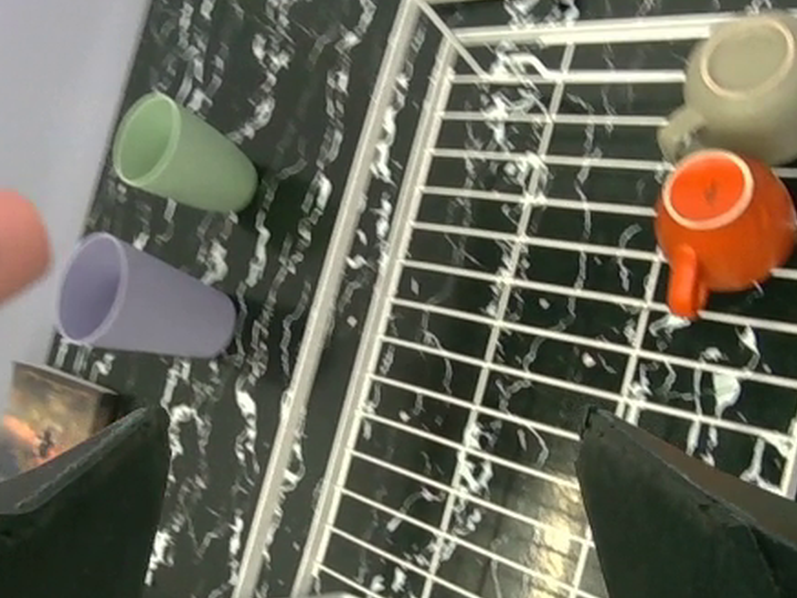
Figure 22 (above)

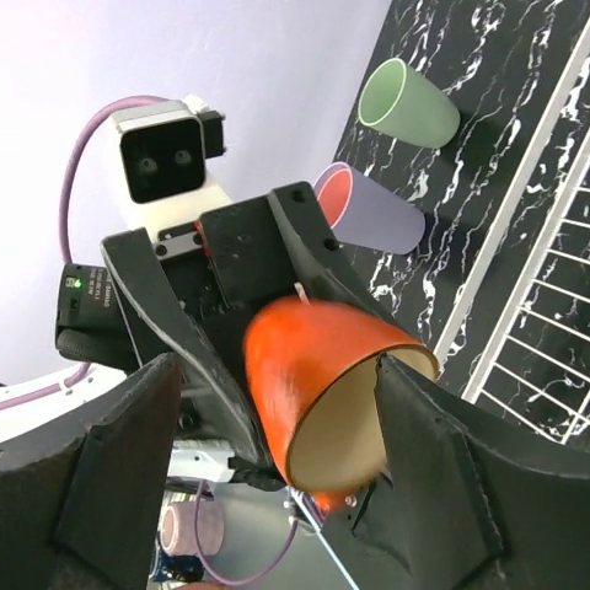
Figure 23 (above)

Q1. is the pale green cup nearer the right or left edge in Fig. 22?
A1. Left.

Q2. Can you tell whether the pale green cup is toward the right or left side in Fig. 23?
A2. Right.

